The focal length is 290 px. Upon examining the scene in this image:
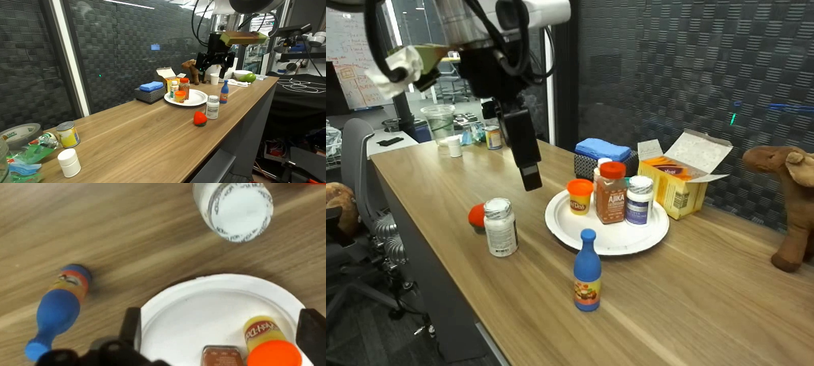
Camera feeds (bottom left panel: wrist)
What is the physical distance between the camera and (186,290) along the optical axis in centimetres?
28.6

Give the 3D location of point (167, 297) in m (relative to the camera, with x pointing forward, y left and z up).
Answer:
(0.288, -0.004, -0.022)

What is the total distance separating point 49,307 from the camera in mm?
229

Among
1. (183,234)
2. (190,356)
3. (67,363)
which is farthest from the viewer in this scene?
(190,356)

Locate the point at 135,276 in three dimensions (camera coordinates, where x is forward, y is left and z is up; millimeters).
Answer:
(299, 28, -2)

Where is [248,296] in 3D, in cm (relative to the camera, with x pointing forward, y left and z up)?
(30.7, -8.9, -2.3)

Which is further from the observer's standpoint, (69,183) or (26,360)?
(26,360)

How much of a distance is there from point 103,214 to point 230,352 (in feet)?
0.648

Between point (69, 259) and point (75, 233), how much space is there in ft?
0.095

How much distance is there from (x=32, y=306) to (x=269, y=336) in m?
0.245

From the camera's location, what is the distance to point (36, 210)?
267mm

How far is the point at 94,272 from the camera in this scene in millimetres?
296

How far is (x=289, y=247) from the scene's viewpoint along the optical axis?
286mm

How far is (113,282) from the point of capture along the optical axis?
0.302 m

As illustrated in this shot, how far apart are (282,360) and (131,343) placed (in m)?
0.209

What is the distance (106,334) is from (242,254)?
0.173 meters

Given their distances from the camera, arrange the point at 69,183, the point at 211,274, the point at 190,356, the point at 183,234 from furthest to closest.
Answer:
the point at 190,356
the point at 211,274
the point at 183,234
the point at 69,183

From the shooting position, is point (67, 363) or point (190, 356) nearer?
point (67, 363)

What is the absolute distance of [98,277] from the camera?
0.299 m

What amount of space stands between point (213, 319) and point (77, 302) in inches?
5.88

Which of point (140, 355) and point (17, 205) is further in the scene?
point (17, 205)

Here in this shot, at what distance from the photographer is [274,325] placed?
0.302 meters

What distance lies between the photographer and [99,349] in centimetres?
11.4
